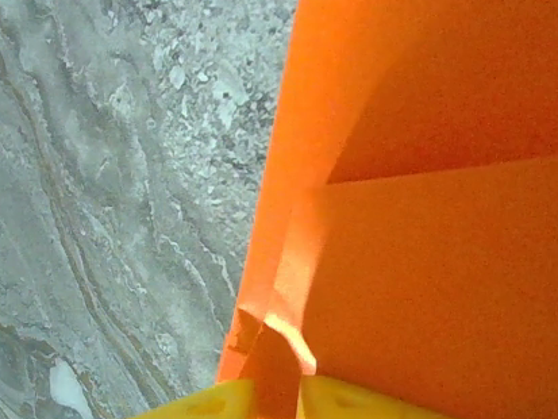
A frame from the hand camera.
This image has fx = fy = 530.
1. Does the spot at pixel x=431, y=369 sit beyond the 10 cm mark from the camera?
nope
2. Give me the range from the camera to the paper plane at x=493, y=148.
roughly 6.4 cm
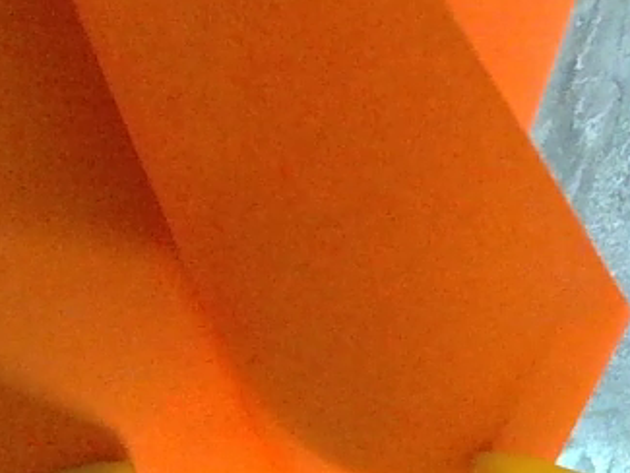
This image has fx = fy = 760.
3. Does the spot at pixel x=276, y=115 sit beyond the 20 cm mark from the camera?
nope
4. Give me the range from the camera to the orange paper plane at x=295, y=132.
roughly 7.1 cm
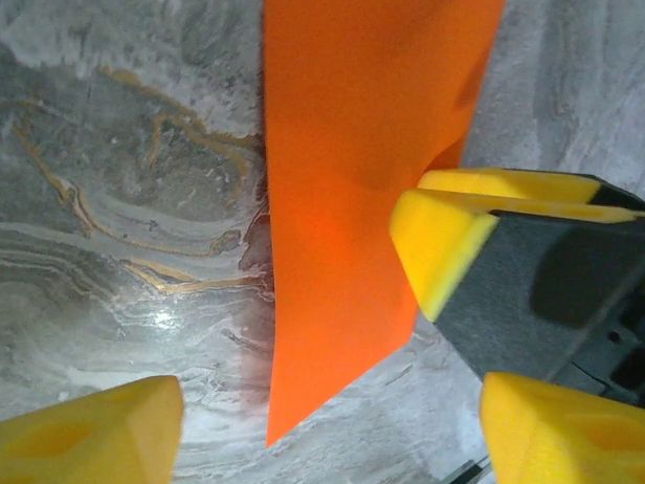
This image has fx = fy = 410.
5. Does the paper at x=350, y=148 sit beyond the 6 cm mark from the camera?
yep
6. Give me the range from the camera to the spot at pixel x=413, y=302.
roughly 20.1 cm
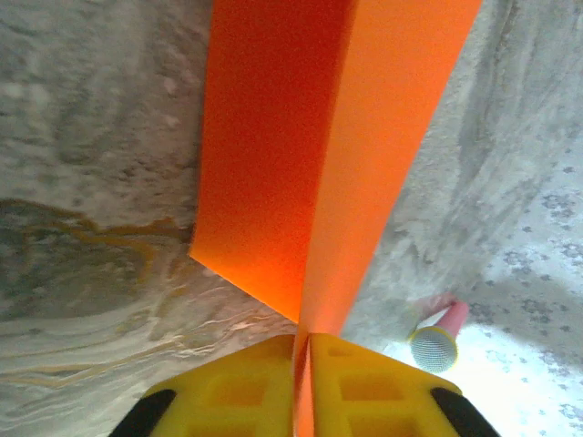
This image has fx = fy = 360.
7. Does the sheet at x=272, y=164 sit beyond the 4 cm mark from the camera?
yep
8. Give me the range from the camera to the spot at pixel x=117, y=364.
roughly 9.5 cm
